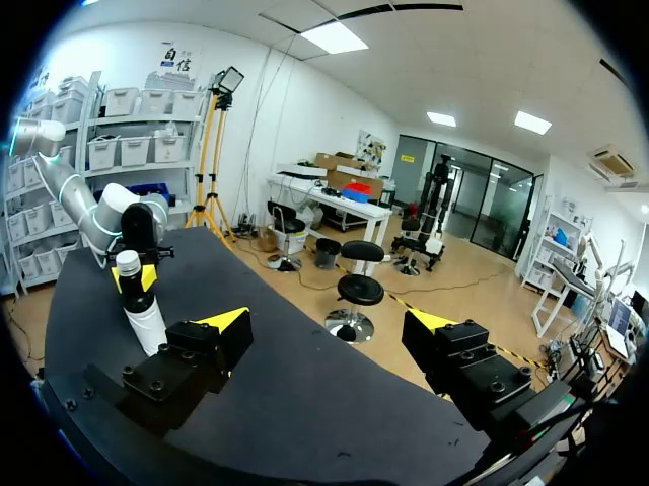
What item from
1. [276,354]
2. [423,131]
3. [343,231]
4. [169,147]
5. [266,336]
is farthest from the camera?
[423,131]

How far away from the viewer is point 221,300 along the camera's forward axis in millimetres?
451

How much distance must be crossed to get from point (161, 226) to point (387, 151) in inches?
206.86

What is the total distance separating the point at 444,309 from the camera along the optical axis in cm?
183.8

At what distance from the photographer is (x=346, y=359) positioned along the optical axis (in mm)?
360

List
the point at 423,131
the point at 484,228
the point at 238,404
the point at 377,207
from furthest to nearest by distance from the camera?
the point at 423,131
the point at 484,228
the point at 377,207
the point at 238,404

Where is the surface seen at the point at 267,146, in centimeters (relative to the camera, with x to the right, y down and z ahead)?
(-80.4, -120.1, 250.7)

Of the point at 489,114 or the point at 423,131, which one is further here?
the point at 423,131

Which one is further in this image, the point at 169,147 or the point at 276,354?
the point at 169,147

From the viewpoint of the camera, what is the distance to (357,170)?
116.09 inches

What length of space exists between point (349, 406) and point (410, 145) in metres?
5.705

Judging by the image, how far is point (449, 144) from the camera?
164.71 inches

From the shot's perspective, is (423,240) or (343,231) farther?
(343,231)

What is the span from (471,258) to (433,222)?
144.0 centimetres

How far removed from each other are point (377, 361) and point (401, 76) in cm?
328.0

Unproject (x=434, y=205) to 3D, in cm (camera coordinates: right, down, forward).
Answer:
(142.5, -46.1, 263.2)

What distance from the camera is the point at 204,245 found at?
667mm

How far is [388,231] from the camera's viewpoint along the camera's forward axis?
3.743 metres

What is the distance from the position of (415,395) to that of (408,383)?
30mm

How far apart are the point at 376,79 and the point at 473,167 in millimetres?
3062

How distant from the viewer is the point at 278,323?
427 millimetres

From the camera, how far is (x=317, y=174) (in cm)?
238.5

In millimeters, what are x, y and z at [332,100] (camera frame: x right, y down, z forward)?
(44, -2237, 2943)
